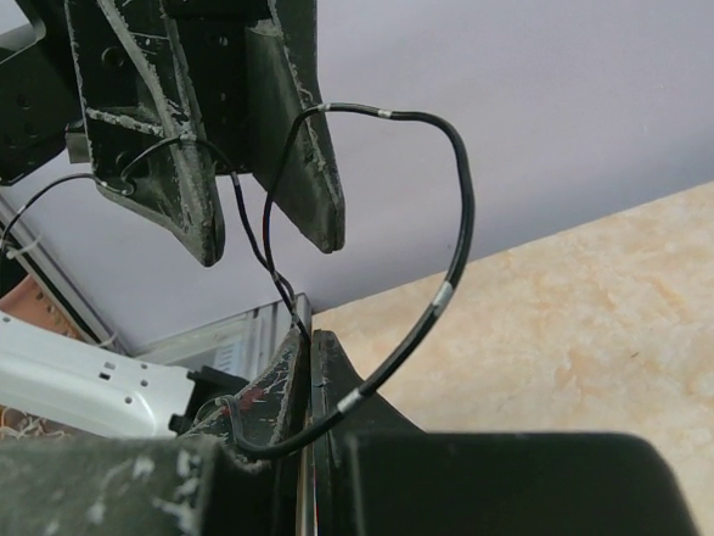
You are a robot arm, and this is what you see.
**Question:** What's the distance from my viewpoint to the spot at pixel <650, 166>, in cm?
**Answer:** 68

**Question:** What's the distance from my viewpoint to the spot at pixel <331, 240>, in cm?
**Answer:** 13

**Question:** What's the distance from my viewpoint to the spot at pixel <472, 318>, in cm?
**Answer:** 60

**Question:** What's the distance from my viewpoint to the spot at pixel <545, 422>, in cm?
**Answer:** 47

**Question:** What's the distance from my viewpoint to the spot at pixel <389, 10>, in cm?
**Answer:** 55

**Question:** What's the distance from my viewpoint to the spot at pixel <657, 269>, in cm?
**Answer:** 56

